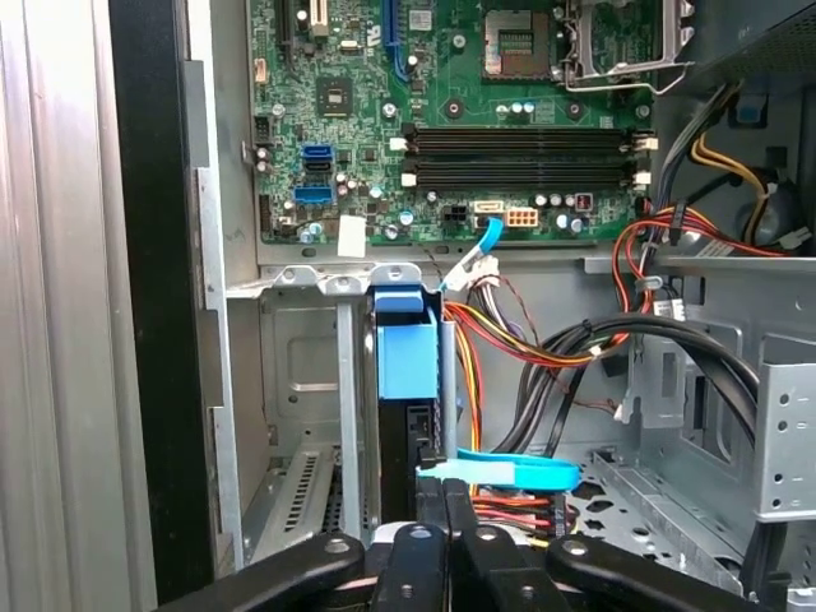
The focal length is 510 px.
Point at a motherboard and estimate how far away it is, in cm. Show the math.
Pixel: (421, 117)
Edges: (255, 123), (649, 123)
Apparent size = 649 - 255 = 394 px
Real size ≈ 24.9 cm
Distance from the camera = focal length · real size / apparent size = 510 · 24.9 / 394 = 32.2 cm
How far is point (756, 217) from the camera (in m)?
0.299
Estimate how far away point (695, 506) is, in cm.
28.8
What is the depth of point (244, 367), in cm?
28.8
